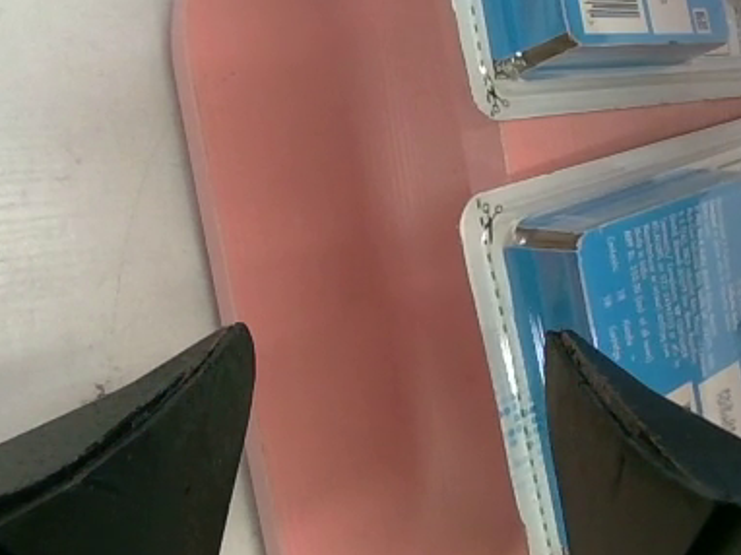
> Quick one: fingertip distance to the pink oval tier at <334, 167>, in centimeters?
roughly 21.0 centimetres
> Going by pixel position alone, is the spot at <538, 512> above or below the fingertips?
below
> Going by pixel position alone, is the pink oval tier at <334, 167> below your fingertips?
no
